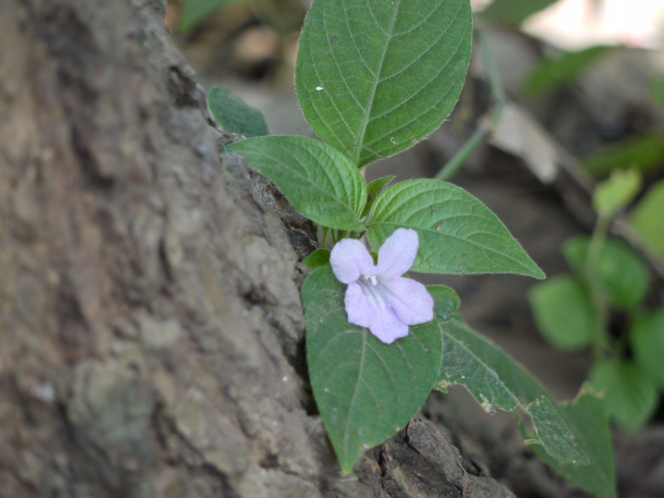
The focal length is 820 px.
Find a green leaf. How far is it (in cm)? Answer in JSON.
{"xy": [390, 29], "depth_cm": 23.3}
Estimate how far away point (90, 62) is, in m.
0.177
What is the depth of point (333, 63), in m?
0.233
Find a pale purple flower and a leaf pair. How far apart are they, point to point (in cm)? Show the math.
Pale purple flower: pixel (382, 285), depth ≈ 22.6 cm
Leaf pair: pixel (392, 208), depth ≈ 23.2 cm
Offset across the image ≈ 2.1 cm
Depth offset = 23.2 - 22.6 = 0.6 cm
Total distance = sqrt(offset across the image^2 + depth offset^2) = sqrt(2.1^2 + 0.6^2) = 2.2 cm
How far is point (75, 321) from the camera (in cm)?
17.7
